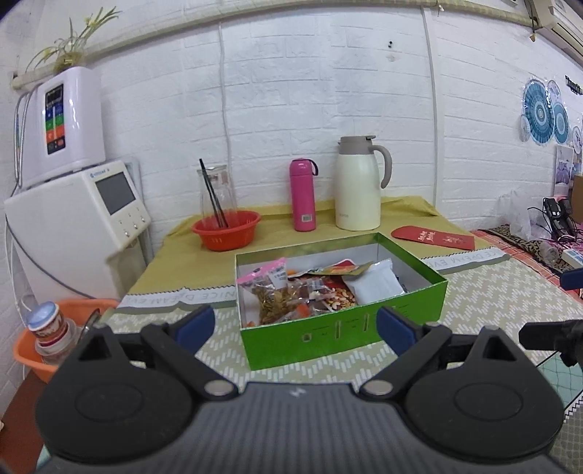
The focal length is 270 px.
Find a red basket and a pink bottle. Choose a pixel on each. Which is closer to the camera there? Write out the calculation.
Red basket: at (233, 237), depth ~ 64.2 cm
Pink bottle: at (302, 175), depth ~ 71.2 cm
Depths: 64.2 < 71.2
Closer: red basket
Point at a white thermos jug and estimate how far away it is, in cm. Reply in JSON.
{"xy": [357, 181], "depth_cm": 69.6}
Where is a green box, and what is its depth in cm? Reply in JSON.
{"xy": [276, 344], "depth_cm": 29.4}
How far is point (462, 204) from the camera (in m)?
0.887
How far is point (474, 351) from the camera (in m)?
0.067
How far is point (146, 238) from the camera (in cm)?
77.1
